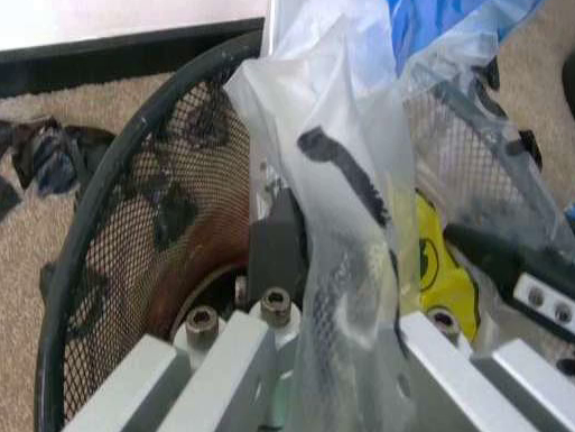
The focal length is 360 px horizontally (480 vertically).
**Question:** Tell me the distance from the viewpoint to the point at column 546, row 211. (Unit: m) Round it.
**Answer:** About 0.19 meters from the camera.

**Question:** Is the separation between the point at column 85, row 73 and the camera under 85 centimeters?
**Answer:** yes

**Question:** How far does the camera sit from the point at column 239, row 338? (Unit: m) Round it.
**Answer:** Depth: 0.08 meters.

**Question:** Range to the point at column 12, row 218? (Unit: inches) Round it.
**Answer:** 14 inches, roughly.

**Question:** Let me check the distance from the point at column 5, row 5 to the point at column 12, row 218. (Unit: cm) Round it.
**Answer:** They're about 15 centimeters apart.

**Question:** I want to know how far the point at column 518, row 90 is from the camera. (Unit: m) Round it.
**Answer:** Close to 0.64 meters.

